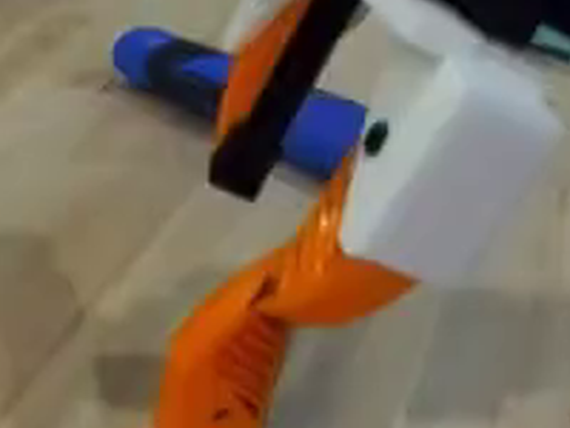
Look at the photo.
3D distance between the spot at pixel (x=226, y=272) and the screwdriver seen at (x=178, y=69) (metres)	0.17
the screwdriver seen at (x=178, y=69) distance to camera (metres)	0.64
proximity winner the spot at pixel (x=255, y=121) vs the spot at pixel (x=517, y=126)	spot at pixel (x=517, y=126)
